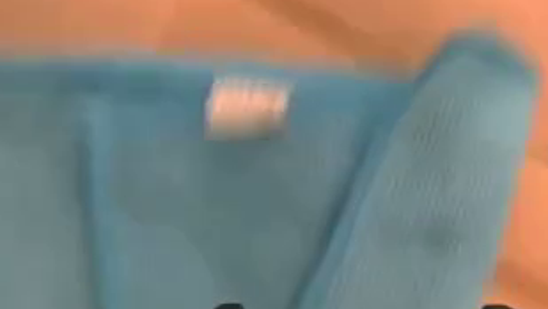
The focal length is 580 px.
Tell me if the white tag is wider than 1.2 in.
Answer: nope
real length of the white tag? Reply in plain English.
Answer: Somewhere around 1.0 in.
